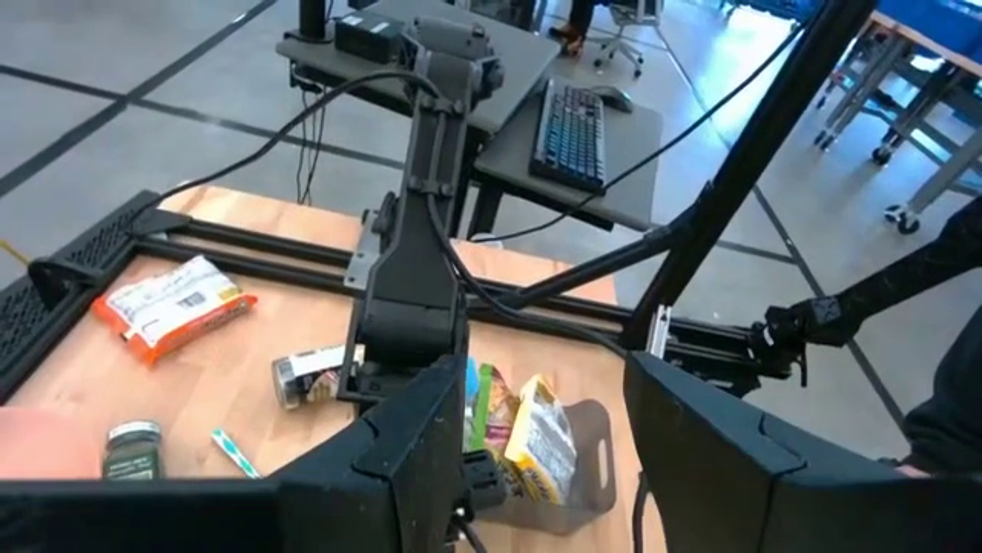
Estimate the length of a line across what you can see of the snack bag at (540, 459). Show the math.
Physical span ≈ 10.7 cm
Opposite edges: (531, 496), (555, 398)
Span in pixels = √((555 - 531)² + (496 - 398)²) = 101 px
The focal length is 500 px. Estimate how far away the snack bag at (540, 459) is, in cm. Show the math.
Depth = focal length × physical span / span in pixels = 500 × 10.7 / 101 = 53.0 cm
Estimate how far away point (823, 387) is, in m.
2.10
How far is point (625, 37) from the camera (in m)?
4.55
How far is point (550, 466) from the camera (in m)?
0.50
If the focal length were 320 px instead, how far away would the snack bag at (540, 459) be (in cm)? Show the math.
Depth = focal length × physical span / span in pixels = 320 × 10.7 / 101 = 33.9 cm
